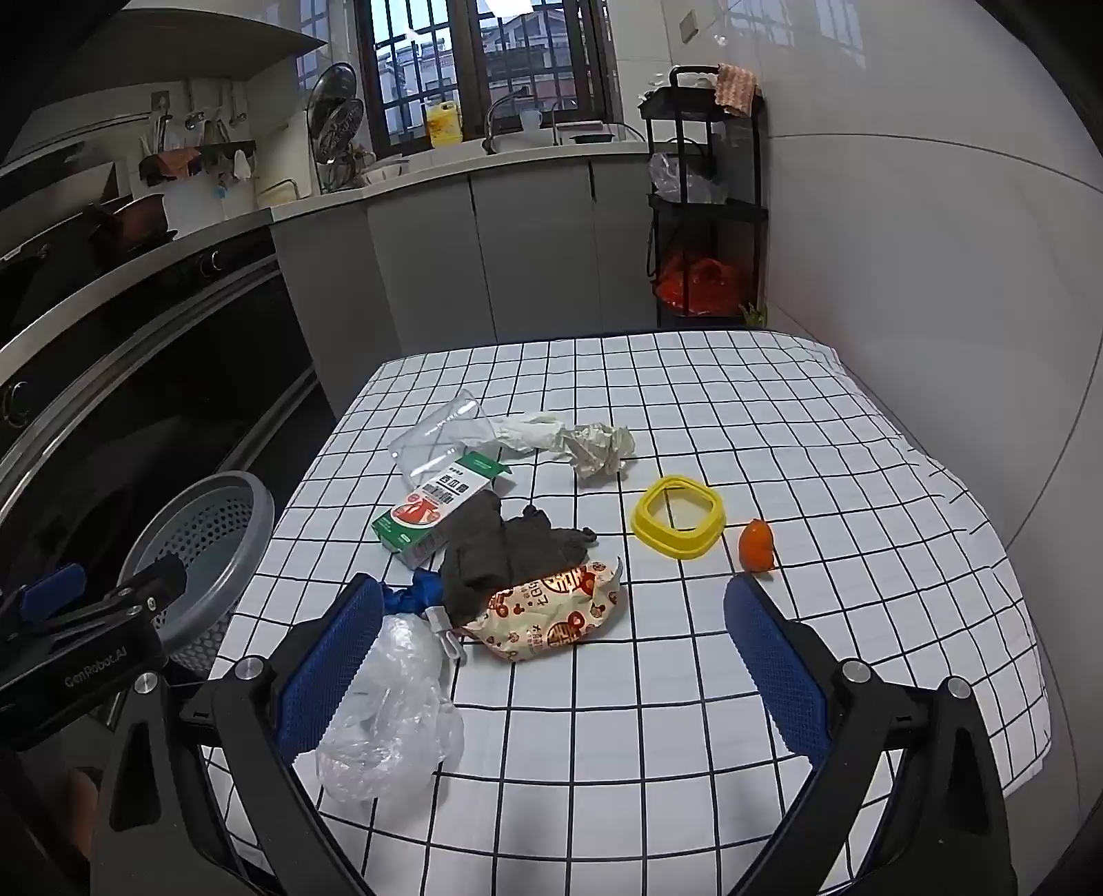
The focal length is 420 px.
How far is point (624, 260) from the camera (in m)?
1.174
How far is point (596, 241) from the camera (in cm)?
114.3
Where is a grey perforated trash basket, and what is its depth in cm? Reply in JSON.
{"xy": [216, 524], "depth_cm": 45.8}
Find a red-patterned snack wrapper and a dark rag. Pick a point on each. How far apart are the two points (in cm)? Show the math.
Red-patterned snack wrapper: pixel (526, 620), depth ~ 25.5 cm
Dark rag: pixel (491, 555), depth ~ 28.7 cm
Offset in the image plane ~ 4.4 cm
Depth offset = 28.7 - 25.5 = 3.2 cm
Total distance = sqrt(offset in the image plane**2 + depth offset**2) = sqrt(4.4**2 + 3.2**2) = 5.4 cm
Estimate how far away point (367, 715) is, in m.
0.201
